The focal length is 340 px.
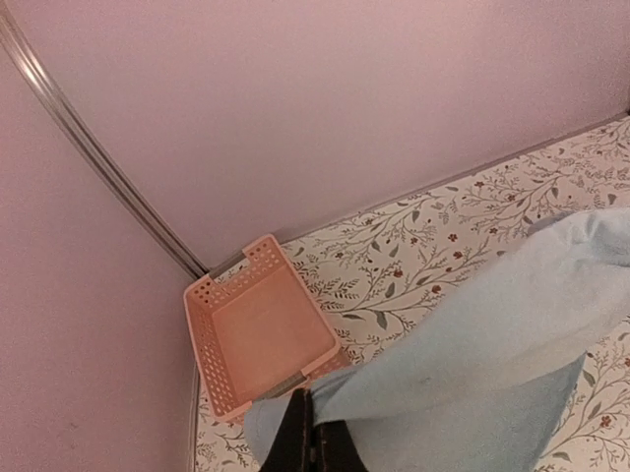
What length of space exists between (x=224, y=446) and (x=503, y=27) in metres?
0.85

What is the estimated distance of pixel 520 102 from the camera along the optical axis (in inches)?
21.92

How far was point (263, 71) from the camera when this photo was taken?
1.639ft

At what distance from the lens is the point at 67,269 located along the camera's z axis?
1.375ft

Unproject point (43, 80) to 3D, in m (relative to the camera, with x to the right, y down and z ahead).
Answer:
(-0.478, -0.271, 0.423)

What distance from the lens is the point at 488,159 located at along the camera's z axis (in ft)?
2.10

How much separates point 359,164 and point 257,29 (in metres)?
0.31

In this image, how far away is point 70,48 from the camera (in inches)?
16.23

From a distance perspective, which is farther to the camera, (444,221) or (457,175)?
(457,175)

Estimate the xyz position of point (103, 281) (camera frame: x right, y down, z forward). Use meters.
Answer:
(-0.352, 0.085, 0.490)

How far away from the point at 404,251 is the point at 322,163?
0.729 feet

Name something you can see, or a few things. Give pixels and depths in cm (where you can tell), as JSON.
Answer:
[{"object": "blue fabric", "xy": [492, 334]}, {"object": "basket", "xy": [261, 329], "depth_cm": 57.6}]

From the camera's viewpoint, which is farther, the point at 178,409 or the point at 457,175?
the point at 457,175

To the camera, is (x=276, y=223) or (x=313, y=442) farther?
(x=276, y=223)

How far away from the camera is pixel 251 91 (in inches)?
20.49

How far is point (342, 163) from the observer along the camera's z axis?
62.9cm

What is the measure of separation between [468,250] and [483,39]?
37.6 cm

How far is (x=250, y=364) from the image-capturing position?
533mm
